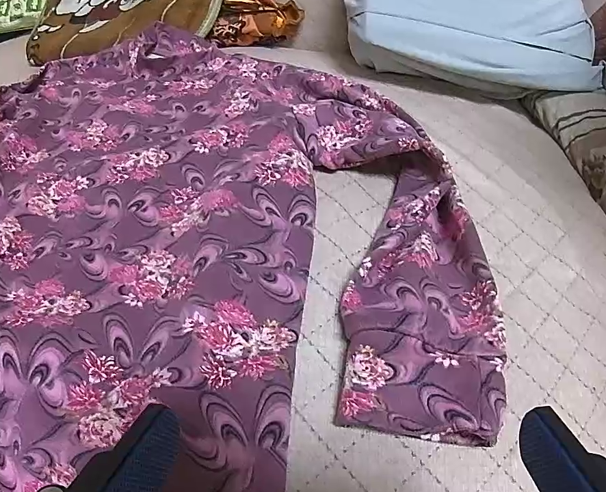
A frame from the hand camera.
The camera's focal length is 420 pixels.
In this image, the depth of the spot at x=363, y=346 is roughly 23.2cm.
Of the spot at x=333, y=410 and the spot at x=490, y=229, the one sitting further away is the spot at x=490, y=229.
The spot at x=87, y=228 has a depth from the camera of 30.9cm.
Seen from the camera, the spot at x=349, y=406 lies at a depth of 21.1cm.
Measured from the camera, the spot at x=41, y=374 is 21.0cm away.
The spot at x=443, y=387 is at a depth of 21.2cm.
